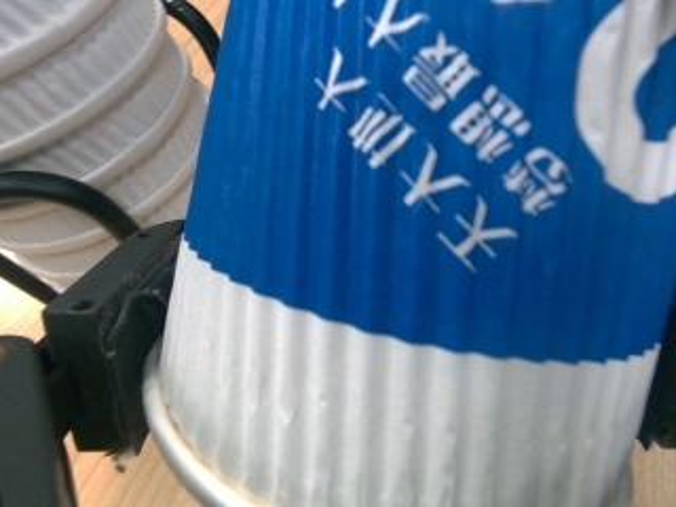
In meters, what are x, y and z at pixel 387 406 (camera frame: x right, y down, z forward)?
(0.006, 0.019, 0.056)

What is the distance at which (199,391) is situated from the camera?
6.5 cm

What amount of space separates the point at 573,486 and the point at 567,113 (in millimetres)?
48

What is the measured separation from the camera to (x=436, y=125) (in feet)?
0.162

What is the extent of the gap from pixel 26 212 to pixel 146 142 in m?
0.033

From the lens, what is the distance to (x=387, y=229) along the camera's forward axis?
0.053 meters

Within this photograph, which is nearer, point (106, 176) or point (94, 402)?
point (94, 402)

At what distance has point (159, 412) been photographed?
0.230 ft

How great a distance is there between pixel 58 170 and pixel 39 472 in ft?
0.255

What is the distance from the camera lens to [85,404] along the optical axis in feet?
0.238

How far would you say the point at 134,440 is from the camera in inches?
3.00

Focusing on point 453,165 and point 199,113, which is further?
point 199,113

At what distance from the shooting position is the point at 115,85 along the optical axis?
105 millimetres

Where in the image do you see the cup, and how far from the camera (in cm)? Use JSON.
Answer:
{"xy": [427, 263], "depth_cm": 5.3}

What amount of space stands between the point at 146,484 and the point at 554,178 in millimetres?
195

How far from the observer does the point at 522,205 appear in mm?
50

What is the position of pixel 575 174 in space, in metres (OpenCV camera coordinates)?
(0.026, -0.009, 0.050)

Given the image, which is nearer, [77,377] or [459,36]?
[459,36]
